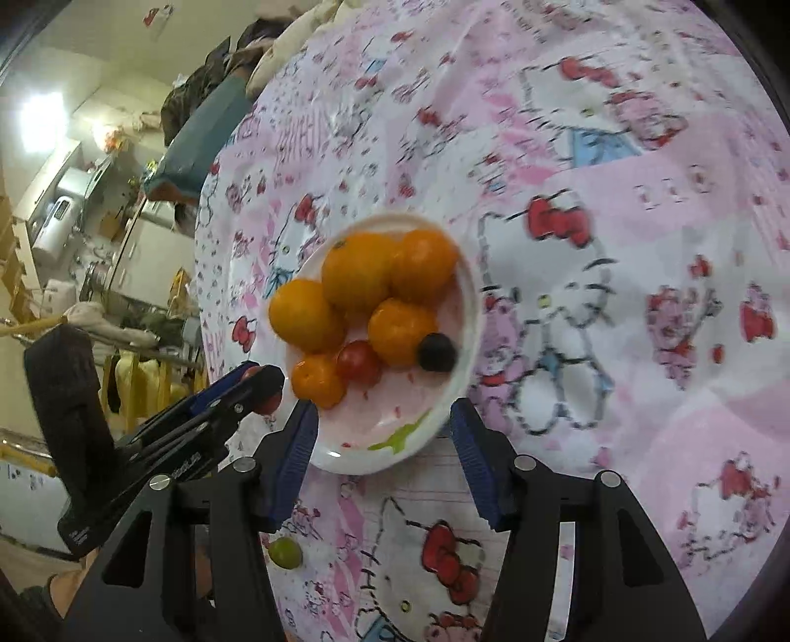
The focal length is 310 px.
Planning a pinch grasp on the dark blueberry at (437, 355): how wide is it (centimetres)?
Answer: 2.3cm.
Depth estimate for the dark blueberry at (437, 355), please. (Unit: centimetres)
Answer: 16.9cm.
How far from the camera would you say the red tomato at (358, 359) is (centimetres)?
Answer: 21.0cm.
